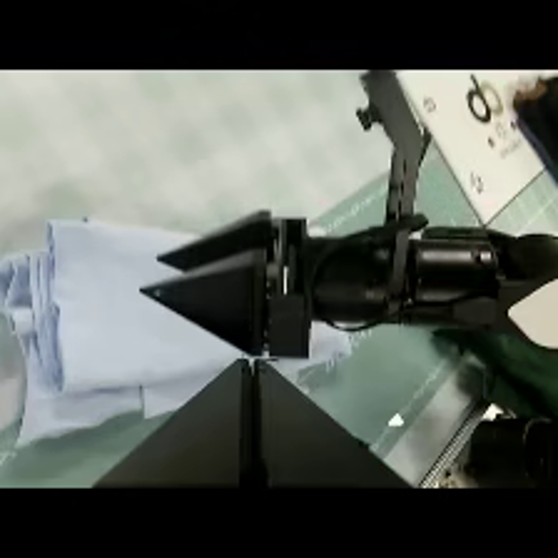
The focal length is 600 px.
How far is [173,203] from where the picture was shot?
0.576 meters

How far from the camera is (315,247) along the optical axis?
37.6 centimetres

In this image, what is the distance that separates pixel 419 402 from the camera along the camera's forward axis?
2.312ft

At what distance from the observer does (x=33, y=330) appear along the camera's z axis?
1.545 feet

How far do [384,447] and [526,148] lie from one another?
0.633m

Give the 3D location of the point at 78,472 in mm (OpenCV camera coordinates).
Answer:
(-141, 143, 465)

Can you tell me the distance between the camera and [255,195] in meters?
0.640

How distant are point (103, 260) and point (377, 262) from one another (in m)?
0.256

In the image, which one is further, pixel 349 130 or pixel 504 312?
pixel 349 130

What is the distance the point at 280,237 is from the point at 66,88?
0.285 meters

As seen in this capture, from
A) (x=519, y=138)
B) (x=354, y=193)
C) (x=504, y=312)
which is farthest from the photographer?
(x=519, y=138)

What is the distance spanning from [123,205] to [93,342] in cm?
13.0

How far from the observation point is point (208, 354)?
55.7cm

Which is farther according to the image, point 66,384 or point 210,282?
point 66,384

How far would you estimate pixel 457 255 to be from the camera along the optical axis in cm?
36.9

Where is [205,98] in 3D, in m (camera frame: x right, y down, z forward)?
(-0.057, -0.200, 0.629)

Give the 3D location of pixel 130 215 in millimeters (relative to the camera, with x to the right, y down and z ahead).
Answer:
(-118, -67, 546)

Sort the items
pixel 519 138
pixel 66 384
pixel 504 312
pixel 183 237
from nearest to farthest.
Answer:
pixel 504 312 < pixel 66 384 < pixel 183 237 < pixel 519 138

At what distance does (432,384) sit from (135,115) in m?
0.458

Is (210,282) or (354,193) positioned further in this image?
(354,193)

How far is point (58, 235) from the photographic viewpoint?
50.2 centimetres

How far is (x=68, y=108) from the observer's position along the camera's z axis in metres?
0.535

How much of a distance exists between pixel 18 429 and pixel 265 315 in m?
0.217
